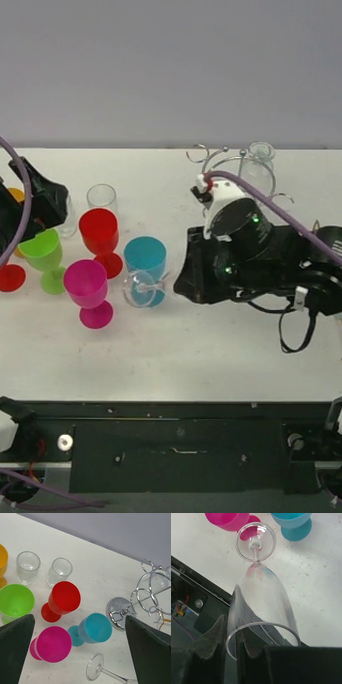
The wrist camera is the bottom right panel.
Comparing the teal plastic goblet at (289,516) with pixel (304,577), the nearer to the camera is the teal plastic goblet at (289,516).
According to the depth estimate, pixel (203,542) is 52cm from the camera.
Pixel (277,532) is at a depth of 45cm.
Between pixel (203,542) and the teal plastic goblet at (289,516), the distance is 33cm.
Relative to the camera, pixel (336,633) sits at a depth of 44cm.
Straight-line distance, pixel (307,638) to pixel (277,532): 29cm.
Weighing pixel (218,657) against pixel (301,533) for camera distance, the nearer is pixel (218,657).
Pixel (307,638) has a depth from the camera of 46cm.
